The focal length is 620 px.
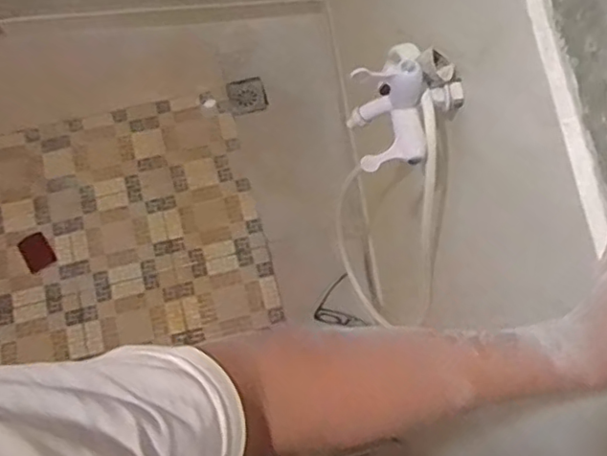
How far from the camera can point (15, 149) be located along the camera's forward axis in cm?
178.1

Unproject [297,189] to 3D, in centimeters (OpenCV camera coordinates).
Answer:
(-1.7, -10.8, 173.4)

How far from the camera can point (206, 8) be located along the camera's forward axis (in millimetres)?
1920

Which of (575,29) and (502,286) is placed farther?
(502,286)

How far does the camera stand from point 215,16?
6.268ft

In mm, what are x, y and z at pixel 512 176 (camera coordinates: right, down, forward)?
(311, -76, 923)

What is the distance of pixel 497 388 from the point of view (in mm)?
428

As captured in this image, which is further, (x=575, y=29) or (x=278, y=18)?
(x=278, y=18)

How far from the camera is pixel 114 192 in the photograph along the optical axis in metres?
1.777

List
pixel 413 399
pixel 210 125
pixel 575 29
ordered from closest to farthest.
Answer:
pixel 413 399 → pixel 575 29 → pixel 210 125

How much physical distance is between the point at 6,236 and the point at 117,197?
0.315 meters

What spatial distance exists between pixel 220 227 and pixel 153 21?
0.720 m

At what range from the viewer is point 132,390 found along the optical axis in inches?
12.85

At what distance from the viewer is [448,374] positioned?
1.411 ft

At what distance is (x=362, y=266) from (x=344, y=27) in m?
0.727

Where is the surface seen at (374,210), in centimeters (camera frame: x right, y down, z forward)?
(18.5, -4.6, 161.0)

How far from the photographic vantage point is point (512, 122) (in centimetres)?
90.4

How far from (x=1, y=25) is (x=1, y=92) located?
0.214 metres

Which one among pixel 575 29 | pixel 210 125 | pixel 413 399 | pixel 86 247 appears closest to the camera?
pixel 413 399

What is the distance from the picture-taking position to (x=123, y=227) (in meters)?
1.730

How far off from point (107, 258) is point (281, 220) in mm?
483

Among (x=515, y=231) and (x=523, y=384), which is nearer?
(x=523, y=384)

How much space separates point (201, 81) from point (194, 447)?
1680 mm
